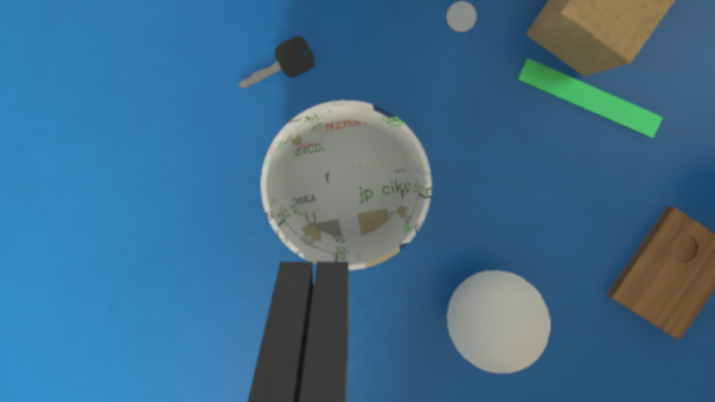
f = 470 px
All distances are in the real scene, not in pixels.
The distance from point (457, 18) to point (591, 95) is 110 millimeters.
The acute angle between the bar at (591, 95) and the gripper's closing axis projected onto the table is 22 degrees.
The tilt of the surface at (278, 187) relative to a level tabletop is 83 degrees.
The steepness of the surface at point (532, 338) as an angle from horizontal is 24 degrees.
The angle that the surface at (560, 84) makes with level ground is 0 degrees.
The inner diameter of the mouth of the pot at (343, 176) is 96 millimeters.
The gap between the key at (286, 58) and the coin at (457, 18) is 96 millimeters.
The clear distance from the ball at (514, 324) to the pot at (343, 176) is 55 millimeters.
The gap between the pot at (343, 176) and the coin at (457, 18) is 83 millimeters.
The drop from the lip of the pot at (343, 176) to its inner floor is 54 millimeters.
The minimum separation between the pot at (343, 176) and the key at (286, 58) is 36 millimeters.
